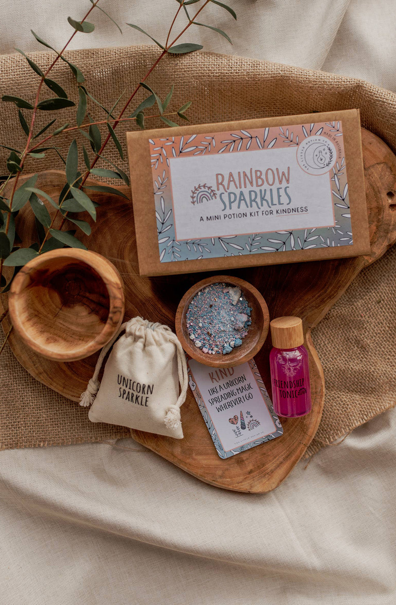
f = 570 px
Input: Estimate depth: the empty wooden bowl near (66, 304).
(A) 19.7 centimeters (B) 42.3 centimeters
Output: (B)
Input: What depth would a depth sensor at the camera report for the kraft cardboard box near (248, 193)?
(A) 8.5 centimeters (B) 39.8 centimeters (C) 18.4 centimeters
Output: (B)
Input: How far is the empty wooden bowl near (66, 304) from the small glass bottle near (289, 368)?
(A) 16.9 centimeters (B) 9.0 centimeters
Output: (A)
